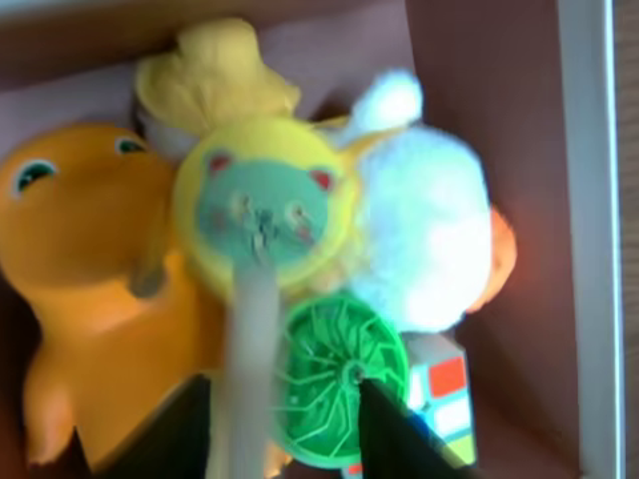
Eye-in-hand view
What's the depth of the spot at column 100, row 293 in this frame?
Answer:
Along the camera's viewing axis, the spot at column 100, row 293 is 0.116 meters out.
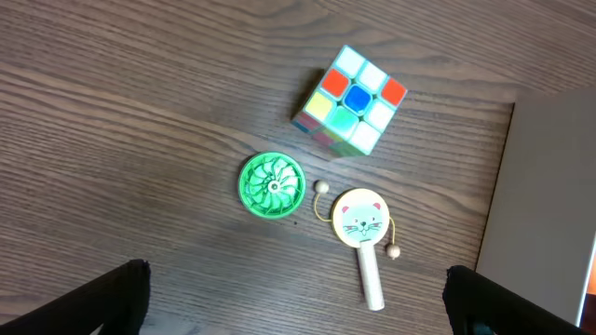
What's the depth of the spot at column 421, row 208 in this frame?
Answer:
Along the camera's viewing axis, the spot at column 421, row 208 is 0.277 meters out.
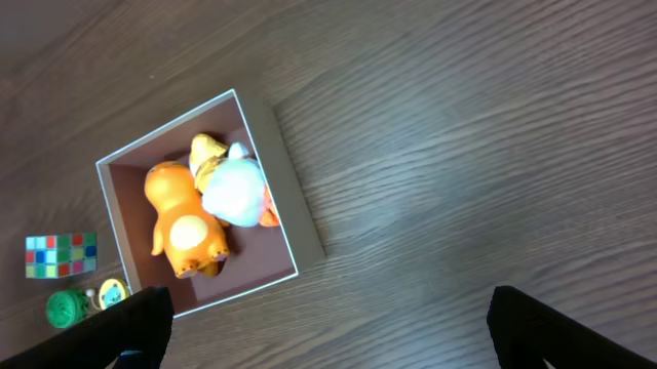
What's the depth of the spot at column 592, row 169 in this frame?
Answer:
Along the camera's viewing axis, the spot at column 592, row 169 is 0.319 meters out.
